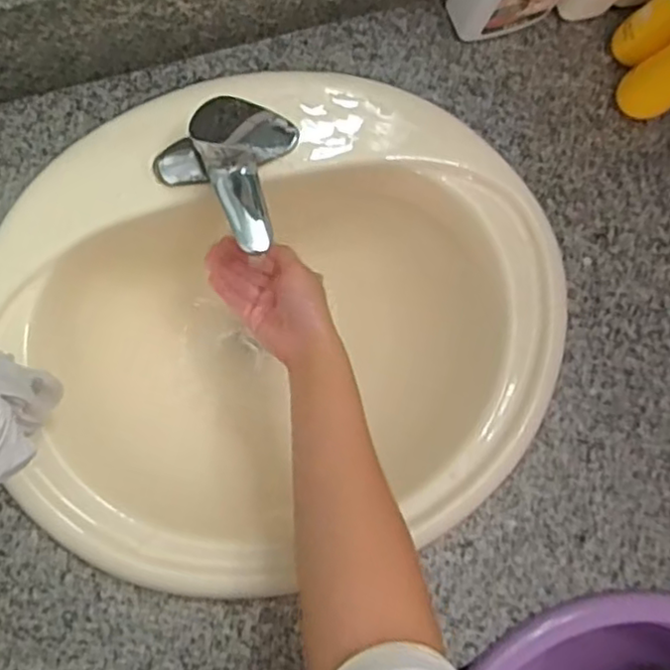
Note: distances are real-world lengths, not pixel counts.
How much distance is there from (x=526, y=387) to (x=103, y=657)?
427 millimetres

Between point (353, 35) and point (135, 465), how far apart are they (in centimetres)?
49.2

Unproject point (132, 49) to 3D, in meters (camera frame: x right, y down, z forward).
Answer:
(-0.186, -0.263, 0.555)

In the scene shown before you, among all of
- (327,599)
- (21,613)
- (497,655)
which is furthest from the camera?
(497,655)

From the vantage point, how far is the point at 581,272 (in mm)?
652

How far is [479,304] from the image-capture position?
63.8 centimetres

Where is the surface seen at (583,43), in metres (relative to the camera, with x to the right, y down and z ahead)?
(0.249, -0.299, 0.672)

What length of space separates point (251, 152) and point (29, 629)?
443 millimetres

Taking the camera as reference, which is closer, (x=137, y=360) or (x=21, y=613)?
(x=21, y=613)

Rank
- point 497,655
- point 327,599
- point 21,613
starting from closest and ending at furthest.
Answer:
point 327,599, point 21,613, point 497,655

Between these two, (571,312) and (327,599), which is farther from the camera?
(571,312)

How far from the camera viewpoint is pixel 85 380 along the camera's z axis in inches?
25.75

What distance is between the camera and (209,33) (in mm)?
574

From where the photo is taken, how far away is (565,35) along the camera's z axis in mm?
669

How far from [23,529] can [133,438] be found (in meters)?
0.148

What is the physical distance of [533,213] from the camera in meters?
0.634

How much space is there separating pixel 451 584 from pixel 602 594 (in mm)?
129

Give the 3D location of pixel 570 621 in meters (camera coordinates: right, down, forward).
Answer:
(0.193, 0.236, 0.627)

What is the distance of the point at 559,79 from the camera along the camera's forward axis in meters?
0.665

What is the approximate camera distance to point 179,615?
0.574 meters

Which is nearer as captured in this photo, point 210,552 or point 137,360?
point 210,552

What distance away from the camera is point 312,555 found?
47.0 cm

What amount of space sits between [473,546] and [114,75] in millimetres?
541
